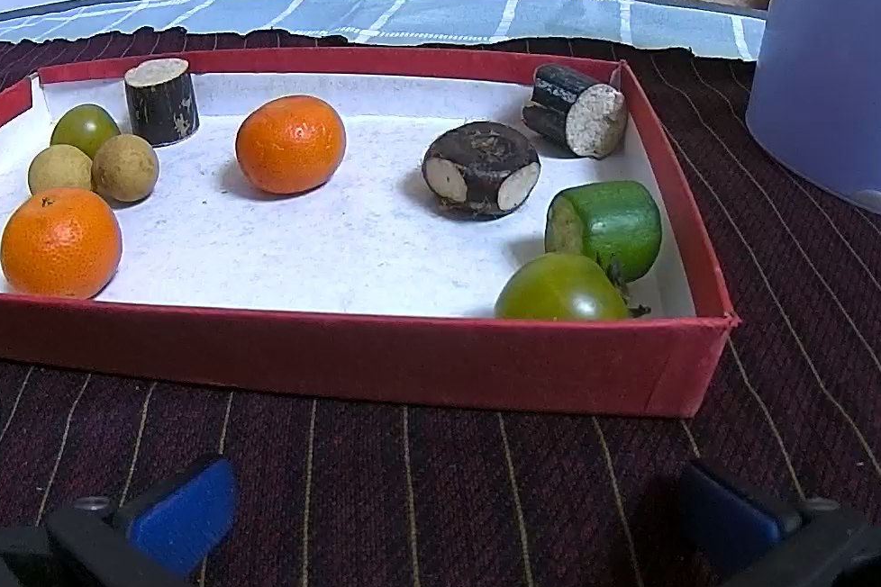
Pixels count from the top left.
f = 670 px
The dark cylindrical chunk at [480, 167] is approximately 3.9 centimetres in width.
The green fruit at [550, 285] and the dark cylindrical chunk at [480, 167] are 7.6 centimetres apart.
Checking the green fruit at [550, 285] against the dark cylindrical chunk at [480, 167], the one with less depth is the green fruit.
